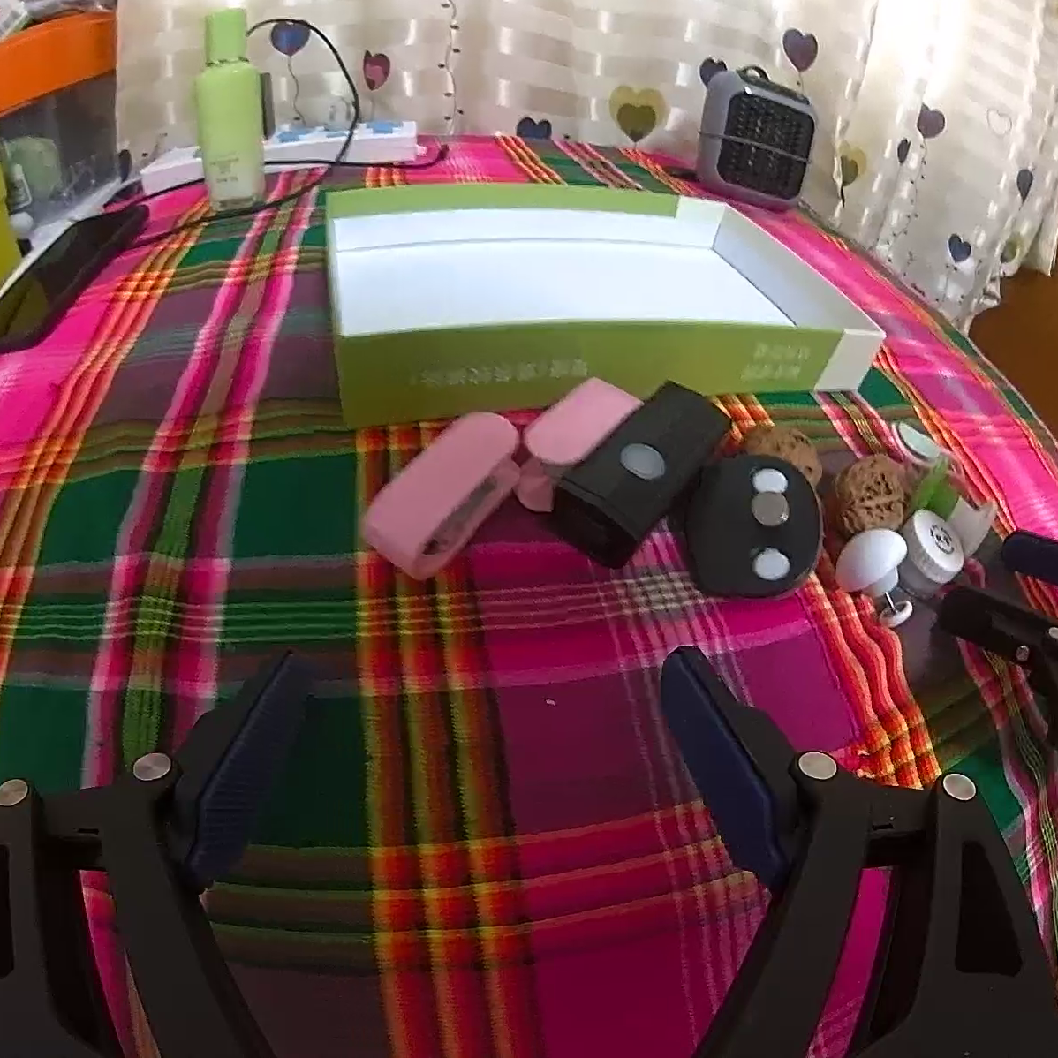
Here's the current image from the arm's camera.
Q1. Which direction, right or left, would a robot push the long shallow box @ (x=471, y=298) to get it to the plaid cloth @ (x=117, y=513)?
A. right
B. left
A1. B. left

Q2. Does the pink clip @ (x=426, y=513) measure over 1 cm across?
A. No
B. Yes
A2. B. Yes

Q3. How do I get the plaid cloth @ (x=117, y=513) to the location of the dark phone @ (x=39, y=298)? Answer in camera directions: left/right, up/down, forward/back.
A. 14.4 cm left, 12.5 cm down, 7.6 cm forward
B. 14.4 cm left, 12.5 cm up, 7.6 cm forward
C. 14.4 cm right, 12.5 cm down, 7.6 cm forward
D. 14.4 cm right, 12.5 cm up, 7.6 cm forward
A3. B. 14.4 cm left, 12.5 cm up, 7.6 cm forward

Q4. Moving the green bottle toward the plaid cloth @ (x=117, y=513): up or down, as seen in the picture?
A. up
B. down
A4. B. down

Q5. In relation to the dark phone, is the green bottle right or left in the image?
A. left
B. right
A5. B. right

